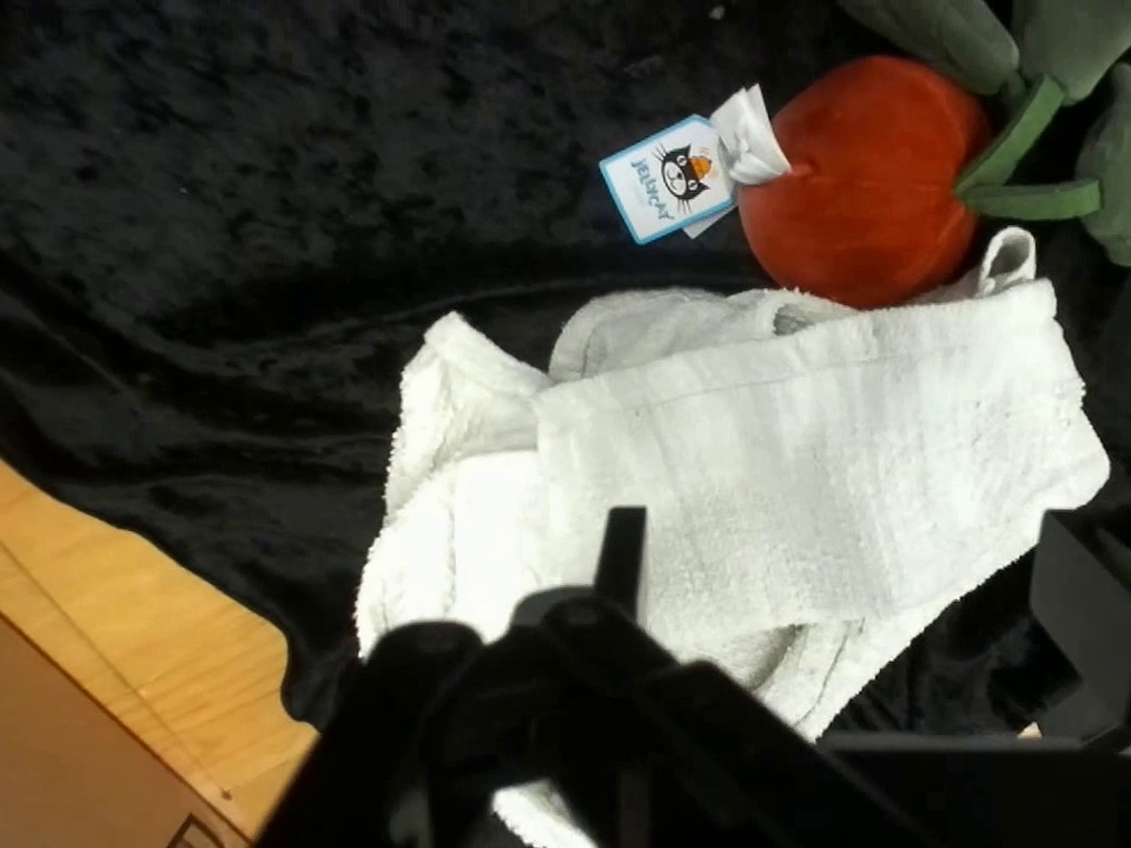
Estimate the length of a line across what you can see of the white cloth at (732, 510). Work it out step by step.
Actual size ≈ 24.7 cm
Edges: (365, 567), (1102, 454)
Apparent size = √((1102 - 365)² + (567 - 454)²) = 746 px
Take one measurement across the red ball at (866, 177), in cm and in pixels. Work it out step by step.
Actual size ≈ 7.1 cm
Edges: (832, 299), (900, 59)
Apparent size = √((900 - 832)² + (299 - 59)²) = 249 px
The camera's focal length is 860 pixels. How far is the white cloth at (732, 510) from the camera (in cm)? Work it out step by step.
Depth = focal length · actual size / apparent size = 860 · 24.7 / 746 = 28.5 cm
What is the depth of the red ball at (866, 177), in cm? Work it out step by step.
Depth = focal length · actual size / apparent size = 860 · 7.1 / 249 = 24.5 cm
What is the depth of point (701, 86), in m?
0.30
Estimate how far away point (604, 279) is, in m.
0.32
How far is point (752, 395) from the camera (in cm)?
26.9
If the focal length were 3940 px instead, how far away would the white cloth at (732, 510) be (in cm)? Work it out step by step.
Depth = focal length · actual size / apparent size = 3940 · 24.7 / 746 = 130.5 cm
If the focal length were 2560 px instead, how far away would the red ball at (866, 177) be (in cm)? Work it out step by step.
Depth = focal length · actual size / apparent size = 2560 · 7.1 / 249 = 73.0 cm
